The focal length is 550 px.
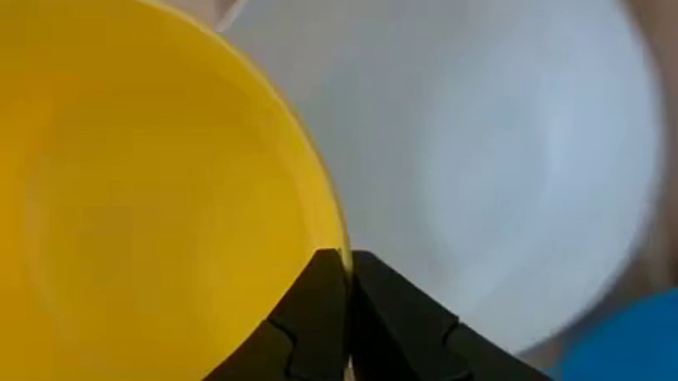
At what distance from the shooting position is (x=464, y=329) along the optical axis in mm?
74

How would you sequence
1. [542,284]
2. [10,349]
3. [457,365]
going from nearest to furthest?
[457,365], [10,349], [542,284]

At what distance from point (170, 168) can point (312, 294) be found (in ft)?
0.23

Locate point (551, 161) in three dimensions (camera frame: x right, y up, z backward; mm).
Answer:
(89, 12, -237)

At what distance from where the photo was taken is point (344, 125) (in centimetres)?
25.2

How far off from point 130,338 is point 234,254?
1.50 inches

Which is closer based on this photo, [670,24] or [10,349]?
[10,349]

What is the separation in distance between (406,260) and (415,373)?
18.5 cm

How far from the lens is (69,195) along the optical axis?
141mm

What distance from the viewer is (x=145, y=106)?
13.4 cm

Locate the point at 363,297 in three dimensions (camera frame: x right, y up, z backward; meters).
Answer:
(0.004, -0.017, -0.086)

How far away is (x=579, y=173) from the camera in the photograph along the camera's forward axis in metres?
0.22

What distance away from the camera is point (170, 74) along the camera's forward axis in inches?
5.00

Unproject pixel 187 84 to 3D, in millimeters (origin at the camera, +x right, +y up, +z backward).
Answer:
(-37, 26, -129)

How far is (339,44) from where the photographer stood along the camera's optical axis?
239mm

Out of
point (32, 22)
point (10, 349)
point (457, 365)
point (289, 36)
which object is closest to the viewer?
point (457, 365)

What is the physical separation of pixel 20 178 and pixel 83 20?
0.168 feet

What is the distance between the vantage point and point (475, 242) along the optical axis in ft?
0.78

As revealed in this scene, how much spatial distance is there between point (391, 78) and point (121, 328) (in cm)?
16.1

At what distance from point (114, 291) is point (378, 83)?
0.500 ft

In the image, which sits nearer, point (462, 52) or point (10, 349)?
point (10, 349)

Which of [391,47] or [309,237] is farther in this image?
[391,47]

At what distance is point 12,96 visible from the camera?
5.02 inches
